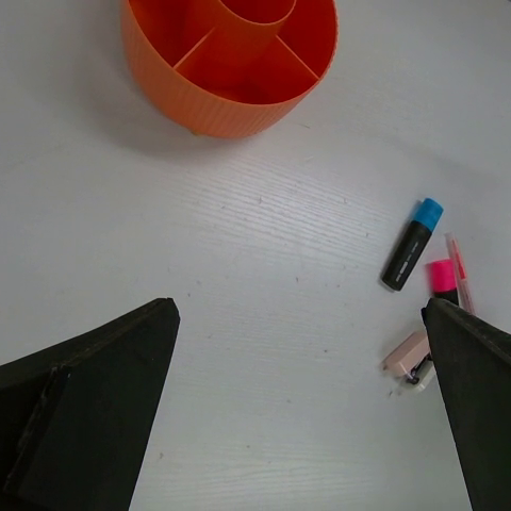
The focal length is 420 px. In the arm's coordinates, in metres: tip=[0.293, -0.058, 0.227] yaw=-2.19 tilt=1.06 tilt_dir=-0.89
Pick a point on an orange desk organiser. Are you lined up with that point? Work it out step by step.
Orange desk organiser: pixel (225, 66)
Where the gripper would land, going straight down: (196, 307)
Error right in the image ≈ 0.004 m
Error up in the image ≈ 0.176 m
Image right, in the arm's axes = (cos(yaw), sin(yaw)) = (cos(-2.19), sin(-2.19)) = (-0.580, -0.814)
Image up, in the arm's axes = (-sin(yaw), cos(yaw)) = (0.814, -0.580)
Move = error right * image right + error up * image up = 0.004 * (-0.580, -0.814) + 0.176 * (0.814, -0.580) = (0.141, -0.105) m
Goal = tip + move = (0.293, -0.058) + (0.141, -0.105) = (0.434, -0.163) m
Distance to move = sqrt(0.141^2 + (-0.105)^2) = 0.176 m
Lined up (within 0.02 m)? 0.176 >= 0.02, so no
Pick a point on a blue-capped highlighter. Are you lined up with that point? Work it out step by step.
Blue-capped highlighter: pixel (418, 231)
Where the gripper would land, going straight down: (196, 307)
Error right in the image ≈ 0.221 m
Error up in the image ≈ 0.078 m
Image right, in the arm's axes = (cos(yaw), sin(yaw)) = (cos(-2.19), sin(-2.19)) = (-0.580, -0.814)
Image up, in the arm's axes = (-sin(yaw), cos(yaw)) = (0.814, -0.580)
Move = error right * image right + error up * image up = 0.221 * (-0.580, -0.814) + 0.078 * (0.814, -0.580) = (-0.065, -0.225) m
Goal = tip + move = (0.293, -0.058) + (-0.065, -0.225) = (0.228, -0.283) m
Distance to move = sqrt((-0.065)^2 + (-0.225)^2) = 0.234 m
Lined up (within 0.02 m)? 0.234 >= 0.02, so no
